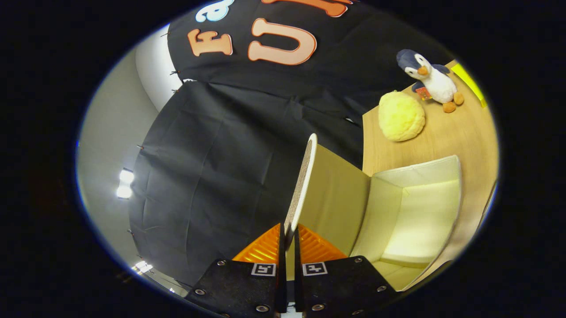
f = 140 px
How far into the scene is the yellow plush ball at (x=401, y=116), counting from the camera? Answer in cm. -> 27.8 cm.
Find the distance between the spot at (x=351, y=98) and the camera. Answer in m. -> 0.727 m.
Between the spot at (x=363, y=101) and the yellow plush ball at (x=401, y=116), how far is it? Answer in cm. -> 53.6 cm.
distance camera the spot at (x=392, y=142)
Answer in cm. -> 43.0 cm.
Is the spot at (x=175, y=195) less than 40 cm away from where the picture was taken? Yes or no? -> No.
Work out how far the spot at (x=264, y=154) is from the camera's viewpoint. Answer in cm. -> 84.5 cm.
